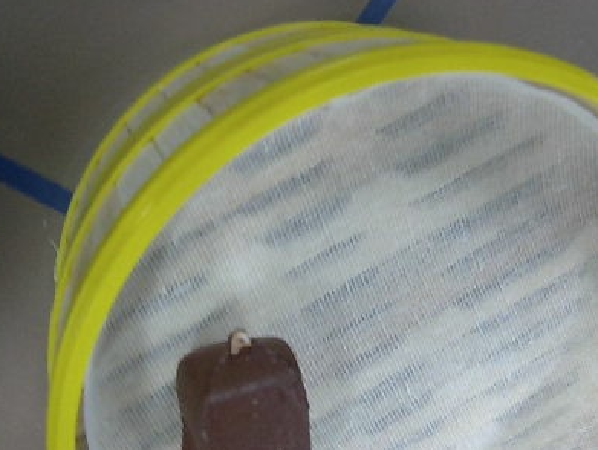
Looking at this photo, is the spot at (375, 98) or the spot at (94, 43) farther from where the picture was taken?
the spot at (94, 43)
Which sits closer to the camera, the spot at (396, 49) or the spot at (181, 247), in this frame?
the spot at (396, 49)
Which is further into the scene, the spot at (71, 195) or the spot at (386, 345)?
the spot at (71, 195)
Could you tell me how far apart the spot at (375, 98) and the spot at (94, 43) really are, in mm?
133 mm
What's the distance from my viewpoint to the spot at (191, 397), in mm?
221 mm
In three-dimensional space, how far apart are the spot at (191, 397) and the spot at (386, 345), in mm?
77 mm
